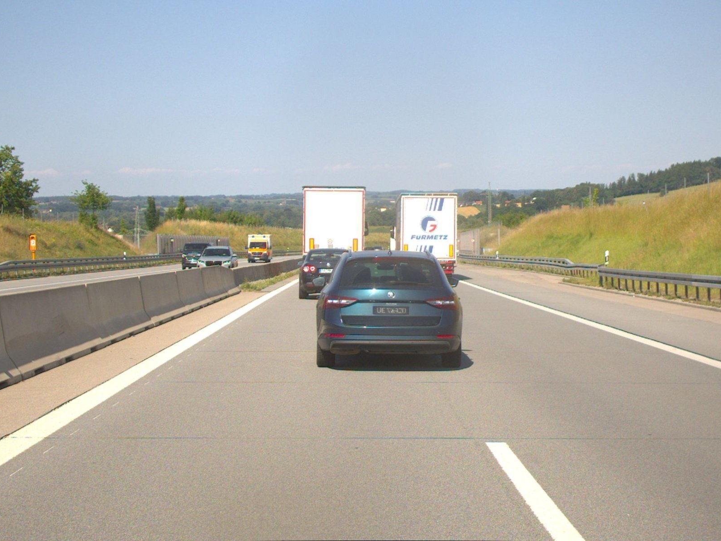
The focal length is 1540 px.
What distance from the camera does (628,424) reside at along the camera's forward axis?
526 inches

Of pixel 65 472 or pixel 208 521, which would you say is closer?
pixel 208 521

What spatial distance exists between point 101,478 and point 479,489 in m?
2.48

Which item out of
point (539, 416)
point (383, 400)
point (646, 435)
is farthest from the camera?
point (383, 400)

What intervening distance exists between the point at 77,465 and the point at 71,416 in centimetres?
312

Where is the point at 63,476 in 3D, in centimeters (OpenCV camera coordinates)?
(-197, 136, 1029)

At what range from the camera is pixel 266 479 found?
10.1 m

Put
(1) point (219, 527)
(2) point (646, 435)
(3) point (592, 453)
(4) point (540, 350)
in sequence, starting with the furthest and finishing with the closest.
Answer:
(4) point (540, 350) > (2) point (646, 435) > (3) point (592, 453) > (1) point (219, 527)

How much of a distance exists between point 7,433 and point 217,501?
4.04 m

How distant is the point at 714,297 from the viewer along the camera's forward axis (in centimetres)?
4116

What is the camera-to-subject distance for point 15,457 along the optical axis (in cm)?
1115

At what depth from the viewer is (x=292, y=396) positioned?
15.7 metres

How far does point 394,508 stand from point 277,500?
31.0 inches

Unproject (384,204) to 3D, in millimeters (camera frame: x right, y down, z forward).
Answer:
(963, -2676, 62478)

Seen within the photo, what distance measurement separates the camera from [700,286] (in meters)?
42.2

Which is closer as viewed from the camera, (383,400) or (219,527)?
(219,527)

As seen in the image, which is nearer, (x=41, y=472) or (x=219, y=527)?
(x=219, y=527)

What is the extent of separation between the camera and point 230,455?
1130 cm

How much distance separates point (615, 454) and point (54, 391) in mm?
7223

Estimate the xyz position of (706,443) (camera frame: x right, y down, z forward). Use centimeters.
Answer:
(272, 135, 1212)

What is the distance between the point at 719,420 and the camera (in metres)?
13.7

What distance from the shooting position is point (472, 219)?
225 feet

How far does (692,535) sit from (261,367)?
11352 millimetres
